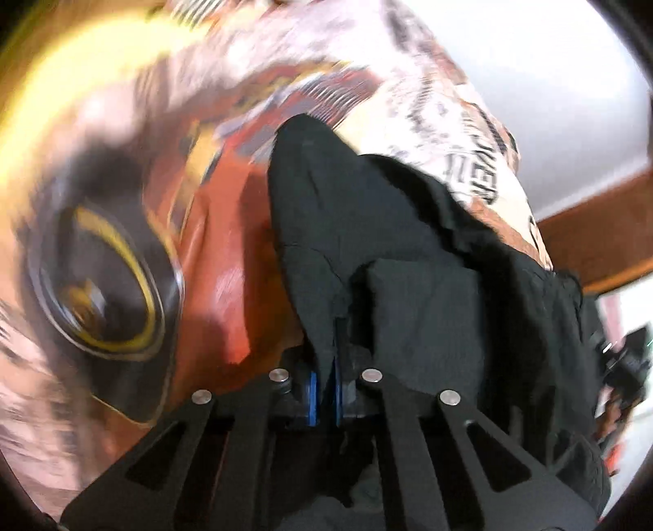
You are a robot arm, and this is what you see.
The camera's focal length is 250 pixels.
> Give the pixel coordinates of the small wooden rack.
No small wooden rack in view, so I can't say.
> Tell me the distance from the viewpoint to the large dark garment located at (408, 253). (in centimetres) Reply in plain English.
I'd say 16.3 cm.
